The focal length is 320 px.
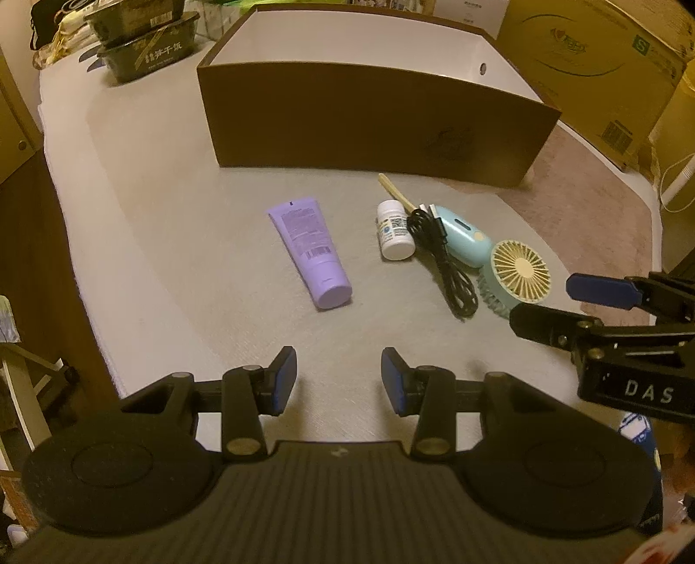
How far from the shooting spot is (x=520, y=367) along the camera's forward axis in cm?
23.1

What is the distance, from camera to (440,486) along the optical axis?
48 mm

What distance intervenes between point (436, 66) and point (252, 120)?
33.8 cm

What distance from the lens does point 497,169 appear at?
312 millimetres

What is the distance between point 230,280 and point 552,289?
0.300 m

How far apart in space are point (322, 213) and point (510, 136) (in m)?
0.203

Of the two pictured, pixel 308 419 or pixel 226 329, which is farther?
pixel 226 329

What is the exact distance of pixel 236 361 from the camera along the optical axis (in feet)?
0.726

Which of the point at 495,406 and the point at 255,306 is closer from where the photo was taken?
the point at 495,406

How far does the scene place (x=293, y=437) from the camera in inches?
7.80

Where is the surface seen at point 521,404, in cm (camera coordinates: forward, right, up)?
(7.4, 5.1, -3.6)

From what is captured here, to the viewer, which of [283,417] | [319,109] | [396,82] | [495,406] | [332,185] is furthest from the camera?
[332,185]

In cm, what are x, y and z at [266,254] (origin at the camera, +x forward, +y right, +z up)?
(26.5, -6.0, 1.7)

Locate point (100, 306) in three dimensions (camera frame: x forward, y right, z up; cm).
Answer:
(23.2, -21.4, -2.8)

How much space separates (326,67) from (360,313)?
197 millimetres

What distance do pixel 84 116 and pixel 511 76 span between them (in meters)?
0.653

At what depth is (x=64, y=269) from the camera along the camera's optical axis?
0.253 meters

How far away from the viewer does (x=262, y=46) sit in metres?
0.391

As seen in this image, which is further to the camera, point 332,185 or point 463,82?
point 332,185

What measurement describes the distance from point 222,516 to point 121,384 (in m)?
0.229

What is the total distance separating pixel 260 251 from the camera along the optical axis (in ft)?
0.875

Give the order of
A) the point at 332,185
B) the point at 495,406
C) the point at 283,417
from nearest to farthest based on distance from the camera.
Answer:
the point at 495,406
the point at 283,417
the point at 332,185

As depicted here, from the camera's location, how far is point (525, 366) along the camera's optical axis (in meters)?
0.231
